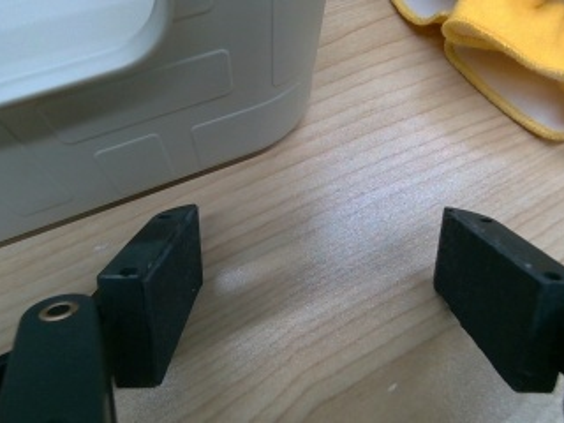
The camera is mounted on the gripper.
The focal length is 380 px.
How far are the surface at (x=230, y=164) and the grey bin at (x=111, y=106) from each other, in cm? 4.7 cm
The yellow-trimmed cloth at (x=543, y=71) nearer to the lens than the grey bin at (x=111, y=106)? No
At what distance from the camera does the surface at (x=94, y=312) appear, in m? 0.061 m
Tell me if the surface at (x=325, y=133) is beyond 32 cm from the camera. No
